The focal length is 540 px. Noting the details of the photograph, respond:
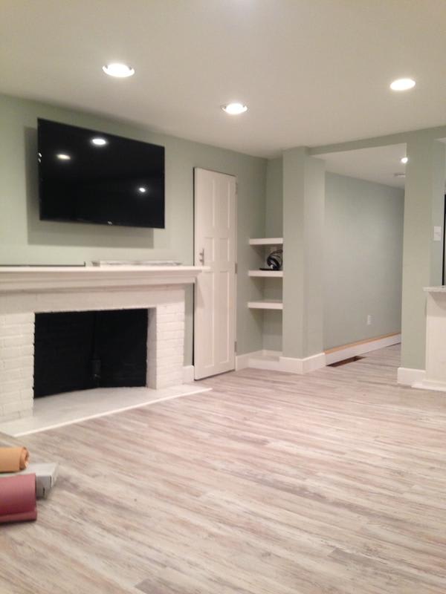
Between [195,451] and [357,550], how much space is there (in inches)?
48.8

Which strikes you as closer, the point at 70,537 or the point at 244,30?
the point at 70,537

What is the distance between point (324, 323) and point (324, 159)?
1.78 metres

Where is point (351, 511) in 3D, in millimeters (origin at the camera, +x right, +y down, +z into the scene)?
(570, 951, 2377)

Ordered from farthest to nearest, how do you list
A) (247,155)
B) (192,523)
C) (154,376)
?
(247,155), (154,376), (192,523)

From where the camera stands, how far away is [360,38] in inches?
107

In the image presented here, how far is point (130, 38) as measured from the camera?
2746 mm

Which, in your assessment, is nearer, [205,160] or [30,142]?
[30,142]

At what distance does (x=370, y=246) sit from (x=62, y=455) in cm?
508

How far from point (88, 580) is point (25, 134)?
2929 mm

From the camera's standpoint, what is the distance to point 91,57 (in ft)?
9.78

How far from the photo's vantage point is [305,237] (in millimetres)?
5332

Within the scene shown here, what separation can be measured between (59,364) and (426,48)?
3.35 meters

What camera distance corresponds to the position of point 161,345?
4590 millimetres

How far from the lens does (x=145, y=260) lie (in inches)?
176

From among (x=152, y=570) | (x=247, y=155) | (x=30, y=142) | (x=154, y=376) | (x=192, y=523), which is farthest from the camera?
(x=247, y=155)

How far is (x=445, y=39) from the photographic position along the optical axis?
2748 millimetres

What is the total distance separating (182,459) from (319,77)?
241 cm

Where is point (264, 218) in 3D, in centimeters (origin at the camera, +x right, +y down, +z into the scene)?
(47, -87, 596)

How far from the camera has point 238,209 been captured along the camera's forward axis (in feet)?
18.2

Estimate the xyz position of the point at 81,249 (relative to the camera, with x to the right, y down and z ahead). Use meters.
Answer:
(-1.08, -0.36, 4.09)

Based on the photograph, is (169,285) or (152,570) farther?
(169,285)

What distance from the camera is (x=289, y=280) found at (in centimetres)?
543
